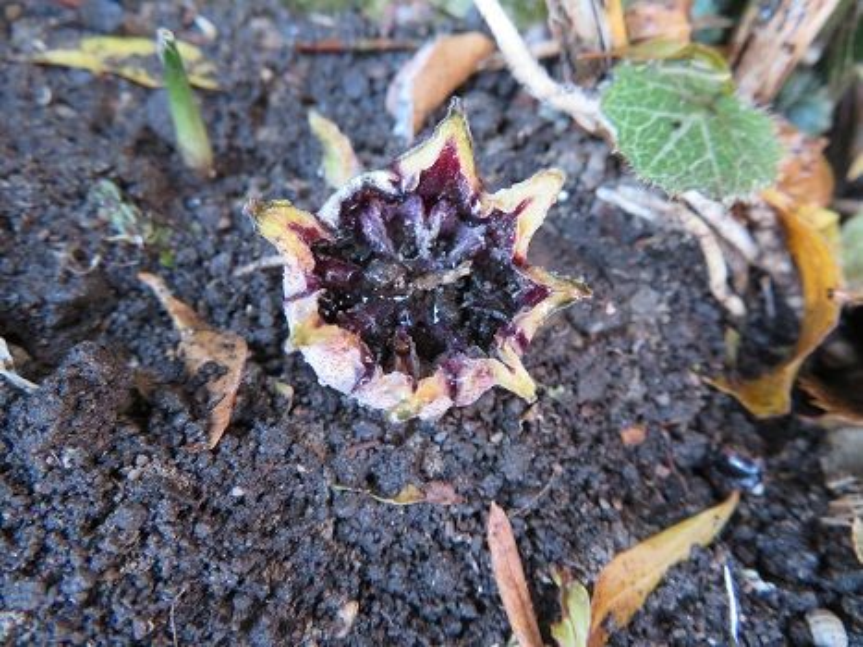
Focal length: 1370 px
Would you mind estimating how wide the flower center is? Answer in millimeters. Roughly is fine.
32mm
Distance of the flower center from the lens? Answer in millimeters. Roughly is fine.
187mm
How far away does the thin stick at 690,226 sit from the point where this was shot? Answer in millimeters. Roughly is fine.
213mm
